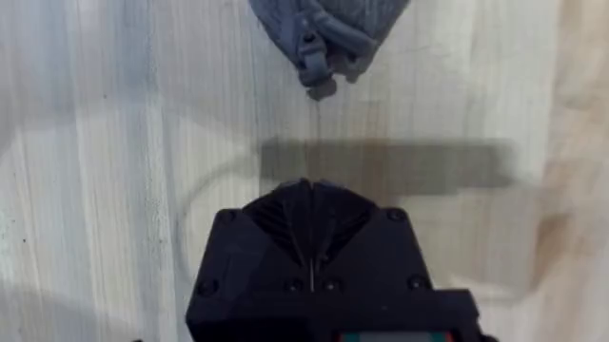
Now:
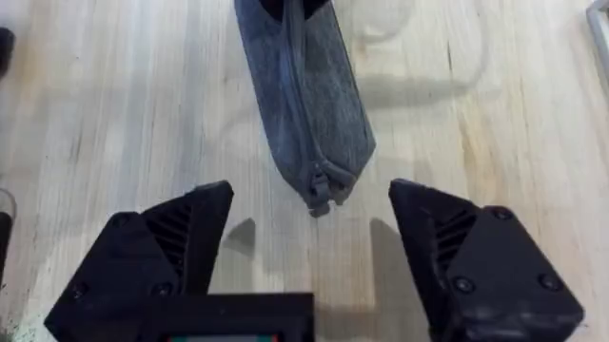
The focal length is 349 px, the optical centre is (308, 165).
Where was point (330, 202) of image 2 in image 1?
[337, 78]
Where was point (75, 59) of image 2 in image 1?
out of view
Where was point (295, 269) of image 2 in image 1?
[287, 168]
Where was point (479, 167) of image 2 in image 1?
[583, 23]
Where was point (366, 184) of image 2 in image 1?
[395, 51]
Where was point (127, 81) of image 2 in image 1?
out of view
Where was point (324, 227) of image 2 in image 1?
[328, 114]
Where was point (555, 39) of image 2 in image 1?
out of view
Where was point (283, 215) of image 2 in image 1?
[270, 95]
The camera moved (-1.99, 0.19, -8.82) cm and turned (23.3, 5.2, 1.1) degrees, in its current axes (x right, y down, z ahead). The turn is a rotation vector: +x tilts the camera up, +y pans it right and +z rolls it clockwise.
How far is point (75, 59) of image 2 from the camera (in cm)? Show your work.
Same point in image 1: out of view, so can't triangulate
Depth by eye ≈ 32.1 cm
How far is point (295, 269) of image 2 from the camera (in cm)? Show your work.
Same point in image 1: (287, 168)
Lens distortion: small
Without the rotation = (287, 168) rotated by (-23.3, -5.2, -1.1) degrees = (253, 321)
Shift in y = 321 - 269 = 52 px
Pixels from centre = 321 - 165 = 156 px
Depth = (focal length × move down - pixels from centre × move ahead) / shift = (349 × 0.19 - 156 × (-8.82)) / 52 = (66.31 - (-1375.92)) / 52 = 1442.23 / 52 = 27.7 cm
